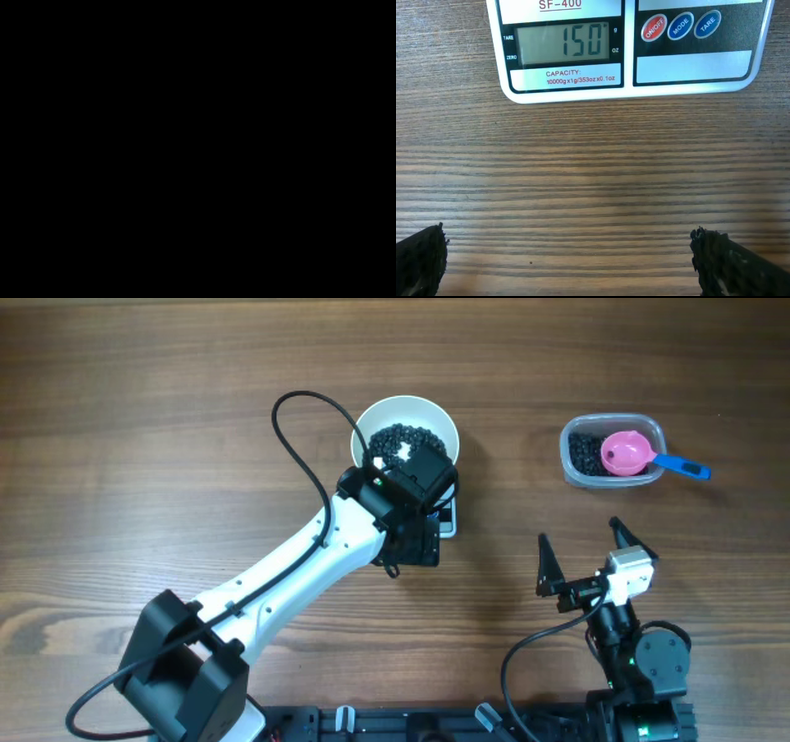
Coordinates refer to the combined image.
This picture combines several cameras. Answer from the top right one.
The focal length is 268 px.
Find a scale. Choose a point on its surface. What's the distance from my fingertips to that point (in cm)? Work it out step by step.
Where the fingertips would meet: pixel (573, 243), depth ≈ 9.5 cm
Scale: pixel (698, 66), depth ≈ 15.3 cm
Ahead = object depth - fingertip depth = 15.3 - 9.5 = 5.8 cm
Right of the fingertips ≈ 7.2 cm
Down from the fingertips ≈ -8.1 cm
Distance = √(ahead² + right² + down²) = √(5.8² + 7.2² + (-8.1)²) = 12.3 cm
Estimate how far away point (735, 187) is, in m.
0.195
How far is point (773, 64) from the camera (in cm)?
16.8
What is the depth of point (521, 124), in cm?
18.4
